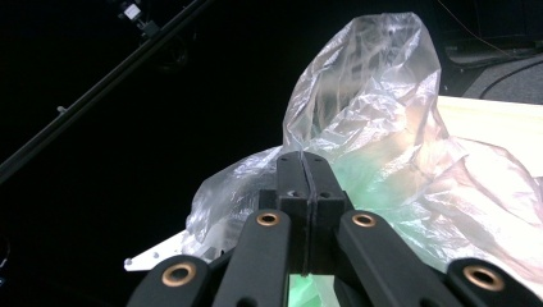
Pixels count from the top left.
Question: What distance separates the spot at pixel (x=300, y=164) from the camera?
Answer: Around 11.0 cm.

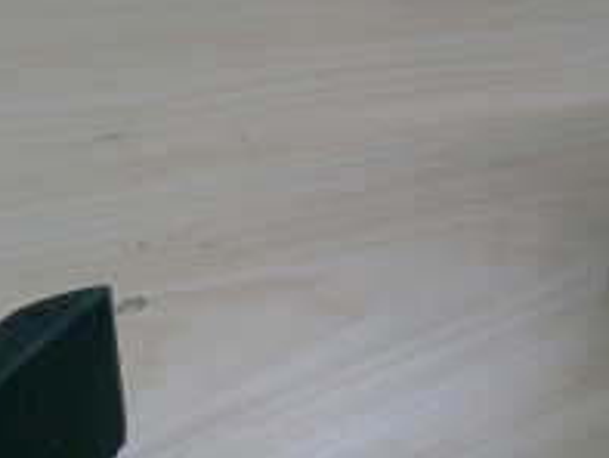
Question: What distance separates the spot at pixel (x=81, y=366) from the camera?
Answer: Around 8.3 cm.

